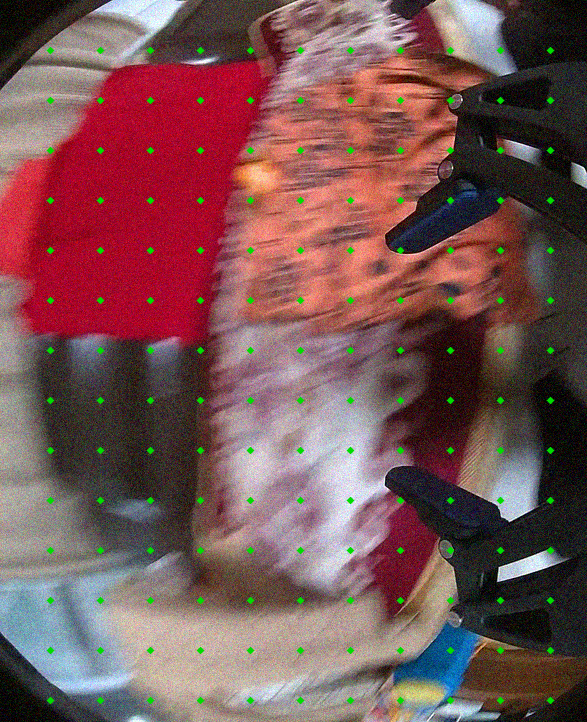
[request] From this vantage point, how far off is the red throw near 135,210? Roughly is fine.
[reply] 362 mm
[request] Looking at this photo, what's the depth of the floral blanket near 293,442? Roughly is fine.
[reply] 292 mm
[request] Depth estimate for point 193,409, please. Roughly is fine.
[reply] 442 mm
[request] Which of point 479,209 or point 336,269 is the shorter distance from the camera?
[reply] point 479,209
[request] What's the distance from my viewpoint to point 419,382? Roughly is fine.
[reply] 206 mm
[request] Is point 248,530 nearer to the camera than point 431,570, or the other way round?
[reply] point 431,570
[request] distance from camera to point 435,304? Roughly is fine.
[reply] 193 mm
